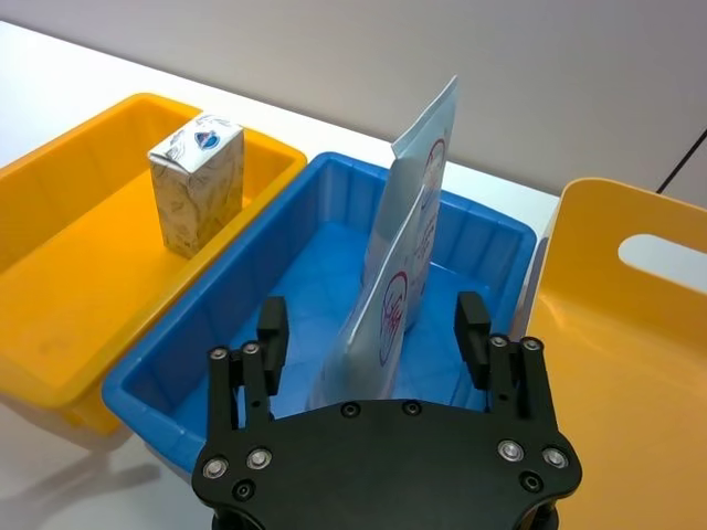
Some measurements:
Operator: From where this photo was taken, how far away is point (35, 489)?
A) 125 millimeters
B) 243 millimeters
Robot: B) 243 millimeters
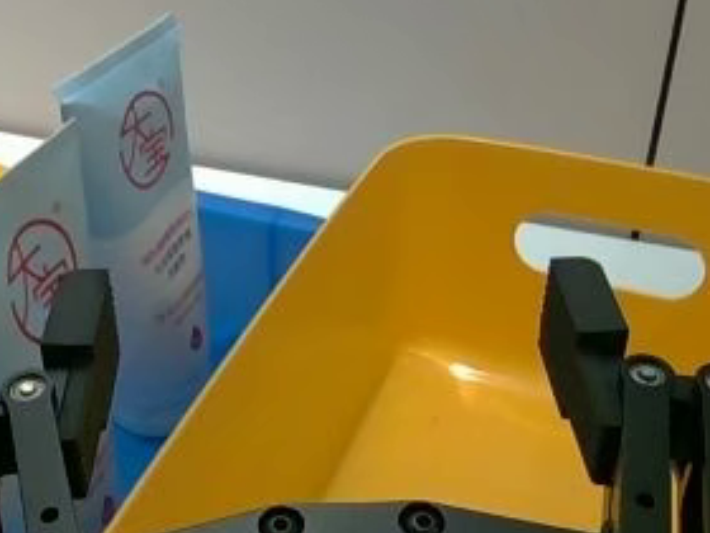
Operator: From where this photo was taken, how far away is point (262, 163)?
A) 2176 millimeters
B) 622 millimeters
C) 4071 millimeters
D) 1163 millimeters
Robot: B) 622 millimeters
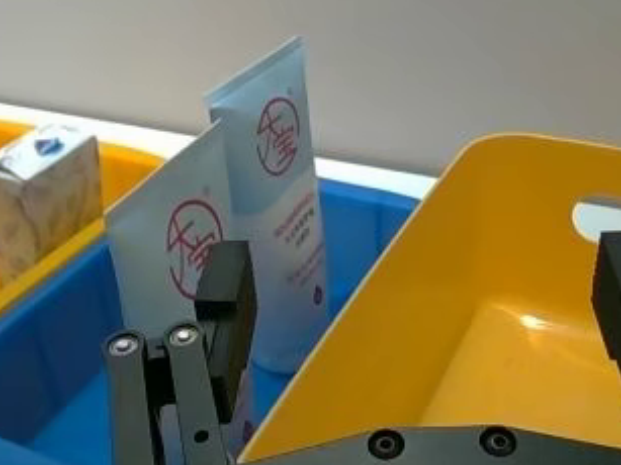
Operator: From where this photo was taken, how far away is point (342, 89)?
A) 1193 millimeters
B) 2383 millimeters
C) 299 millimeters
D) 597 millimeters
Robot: D) 597 millimeters
